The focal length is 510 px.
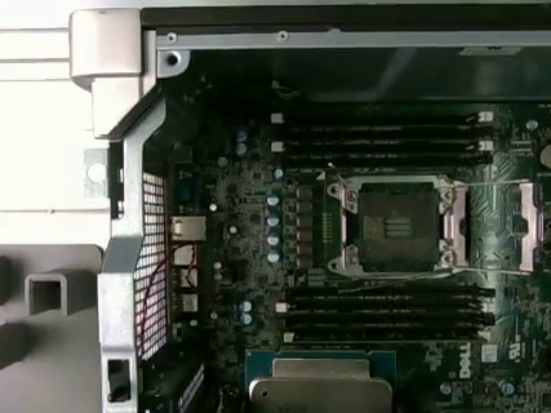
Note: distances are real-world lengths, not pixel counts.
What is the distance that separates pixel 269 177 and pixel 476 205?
15.5 centimetres

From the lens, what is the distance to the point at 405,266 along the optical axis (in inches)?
14.65

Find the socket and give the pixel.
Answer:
(395,225)

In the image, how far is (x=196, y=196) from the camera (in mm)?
378

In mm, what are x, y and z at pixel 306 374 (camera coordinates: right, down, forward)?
(9, 51, 151)

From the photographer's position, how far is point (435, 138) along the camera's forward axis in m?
0.374

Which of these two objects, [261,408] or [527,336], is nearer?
[261,408]

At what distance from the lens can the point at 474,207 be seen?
1.224ft

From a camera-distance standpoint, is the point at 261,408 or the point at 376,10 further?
the point at 376,10

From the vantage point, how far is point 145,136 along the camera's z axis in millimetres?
249

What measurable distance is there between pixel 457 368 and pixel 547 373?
0.222 feet

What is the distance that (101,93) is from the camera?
0.238m

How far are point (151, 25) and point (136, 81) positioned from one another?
1.02 inches

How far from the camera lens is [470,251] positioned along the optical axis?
0.371 metres

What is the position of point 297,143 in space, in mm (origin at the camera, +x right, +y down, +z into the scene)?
(16, -45, 376)

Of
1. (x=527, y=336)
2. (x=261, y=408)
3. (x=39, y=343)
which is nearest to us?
(x=261, y=408)

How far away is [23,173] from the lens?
40.9cm

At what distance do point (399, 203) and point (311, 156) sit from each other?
0.239 ft
